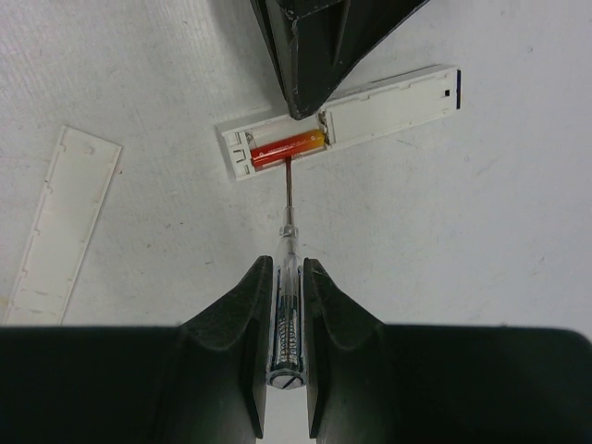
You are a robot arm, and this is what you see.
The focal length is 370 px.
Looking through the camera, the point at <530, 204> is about 12.9 inches away.
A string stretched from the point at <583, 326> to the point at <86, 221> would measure 22.3 inches.
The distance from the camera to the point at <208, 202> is 8.9 inches.
